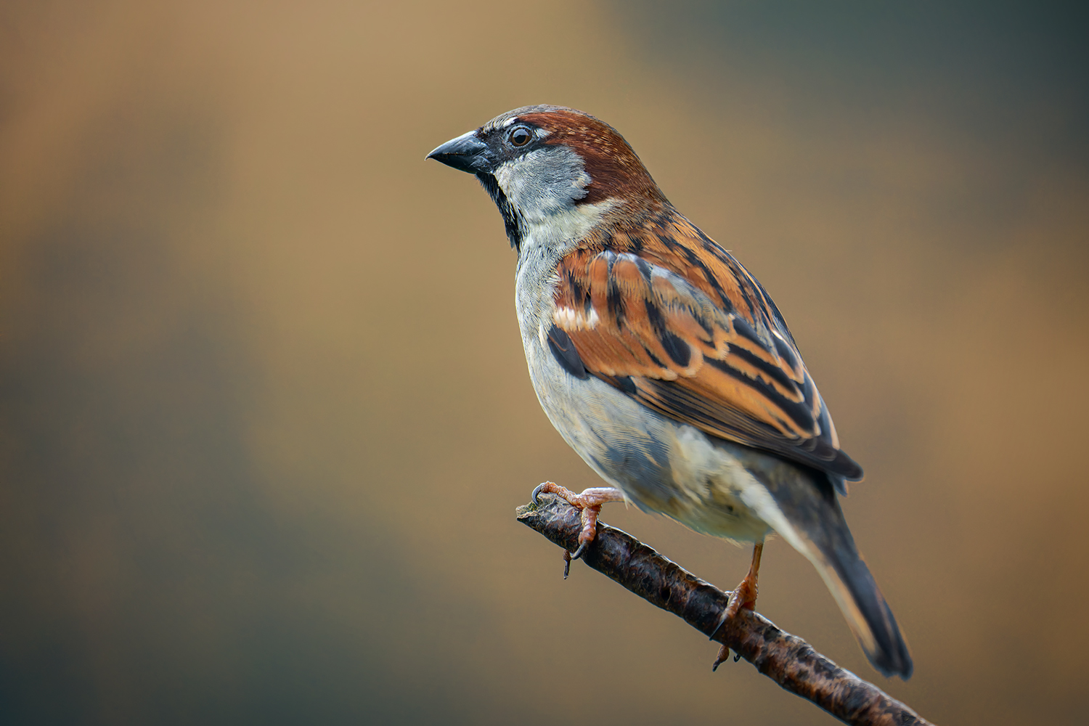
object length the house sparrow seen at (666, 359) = 5.5 inches
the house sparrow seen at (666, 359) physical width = 2.4 inches
